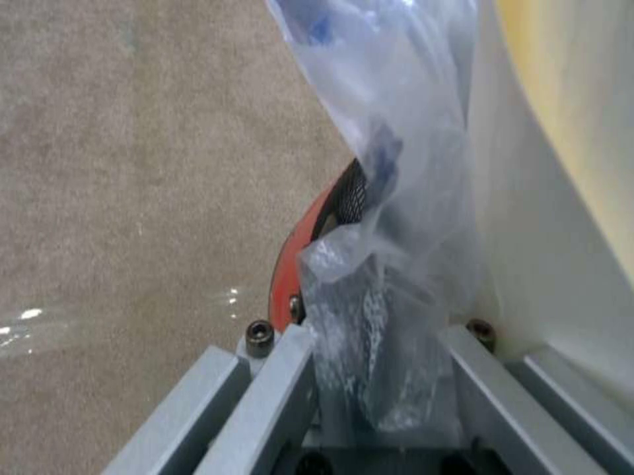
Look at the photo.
Of the spot at 76,374 and the spot at 166,261, the one farther from the camera is the spot at 166,261.
The spot at 187,245 sits 0.477 metres from the camera.
Relative to the camera, the spot at 111,410 sits at a depth of 0.377 metres.
A string stretched from the spot at 76,374 to the spot at 105,194 would measure 0.192 metres.
